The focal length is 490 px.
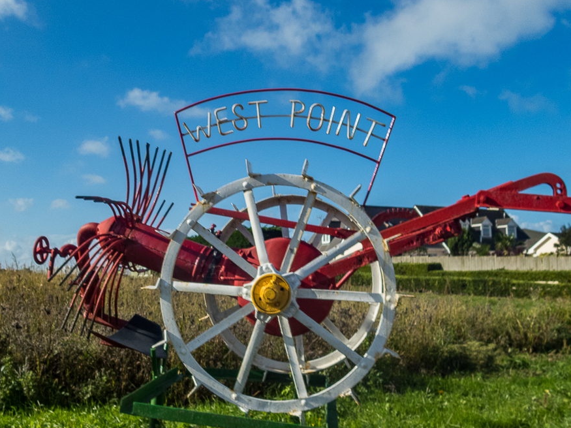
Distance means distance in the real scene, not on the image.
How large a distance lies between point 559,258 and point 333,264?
2738cm

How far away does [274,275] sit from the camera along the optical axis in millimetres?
2772

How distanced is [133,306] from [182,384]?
2047 millimetres

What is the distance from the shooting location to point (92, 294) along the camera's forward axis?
11.0ft

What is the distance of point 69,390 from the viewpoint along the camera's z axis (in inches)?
186

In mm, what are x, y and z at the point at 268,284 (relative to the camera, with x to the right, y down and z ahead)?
(-98, 401, 2766)

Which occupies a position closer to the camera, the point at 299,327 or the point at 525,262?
the point at 299,327

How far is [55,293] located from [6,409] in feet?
10.2

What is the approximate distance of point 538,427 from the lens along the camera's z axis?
4.42 m

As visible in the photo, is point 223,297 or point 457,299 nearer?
point 223,297

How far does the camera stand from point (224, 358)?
5.34 meters

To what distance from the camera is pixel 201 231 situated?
2.84 metres

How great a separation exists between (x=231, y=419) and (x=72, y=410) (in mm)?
2358

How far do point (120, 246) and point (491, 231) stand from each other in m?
52.5

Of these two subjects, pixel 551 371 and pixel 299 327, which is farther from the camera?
pixel 551 371

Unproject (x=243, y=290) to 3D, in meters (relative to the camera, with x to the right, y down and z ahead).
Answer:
(-0.25, 0.44, 2.82)

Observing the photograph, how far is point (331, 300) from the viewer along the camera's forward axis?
122 inches

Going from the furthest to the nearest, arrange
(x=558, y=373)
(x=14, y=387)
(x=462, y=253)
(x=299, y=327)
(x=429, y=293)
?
(x=462, y=253)
(x=429, y=293)
(x=558, y=373)
(x=14, y=387)
(x=299, y=327)

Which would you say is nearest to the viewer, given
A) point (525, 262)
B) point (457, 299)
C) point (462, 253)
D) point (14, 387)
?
point (14, 387)

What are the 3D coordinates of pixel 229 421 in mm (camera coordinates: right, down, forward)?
(-315, 1161, 2698)

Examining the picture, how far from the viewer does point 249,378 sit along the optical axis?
4.00 metres

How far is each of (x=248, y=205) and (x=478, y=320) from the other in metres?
6.73

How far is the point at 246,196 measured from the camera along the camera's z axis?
2.89 metres
